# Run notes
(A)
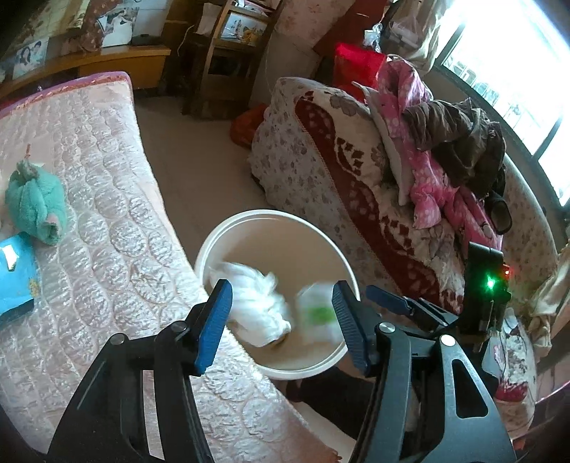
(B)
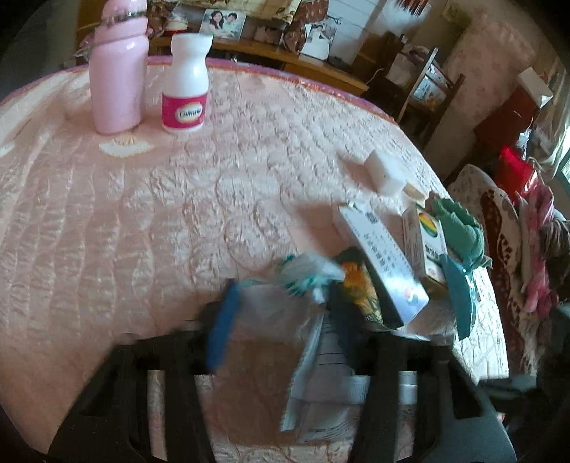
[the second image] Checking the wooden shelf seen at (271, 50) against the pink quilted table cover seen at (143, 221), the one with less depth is the pink quilted table cover.
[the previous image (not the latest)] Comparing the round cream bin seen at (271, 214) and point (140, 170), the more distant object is the round cream bin seen at (271, 214).
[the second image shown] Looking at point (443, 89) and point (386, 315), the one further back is point (443, 89).
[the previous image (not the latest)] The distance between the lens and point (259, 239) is 0.401 metres.
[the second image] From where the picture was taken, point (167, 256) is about 0.131 metres away.
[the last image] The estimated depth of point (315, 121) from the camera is 0.318 metres.
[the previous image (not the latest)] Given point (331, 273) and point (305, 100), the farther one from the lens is point (305, 100).
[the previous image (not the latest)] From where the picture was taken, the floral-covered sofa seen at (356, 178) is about 0.549 metres away.
